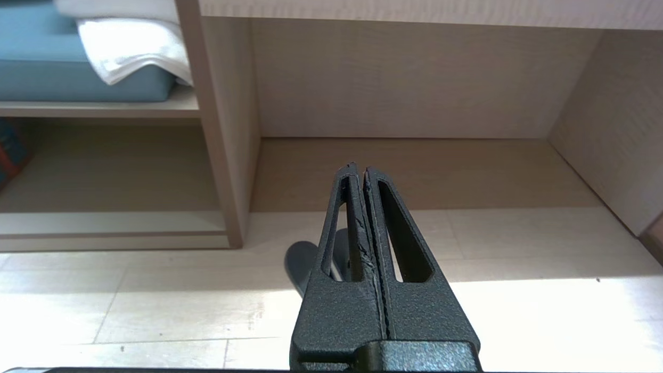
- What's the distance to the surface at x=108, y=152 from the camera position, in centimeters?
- 108.4 cm or so.
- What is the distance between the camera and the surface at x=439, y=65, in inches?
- Maybe 45.5 in.
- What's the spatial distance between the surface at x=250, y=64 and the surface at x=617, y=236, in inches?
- Somewhere around 48.2 in.
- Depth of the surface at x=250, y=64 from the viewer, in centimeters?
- Roughly 102.9 cm.
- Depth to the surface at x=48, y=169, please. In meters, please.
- Roughly 1.016 m.
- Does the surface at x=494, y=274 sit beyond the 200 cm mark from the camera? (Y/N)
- N.
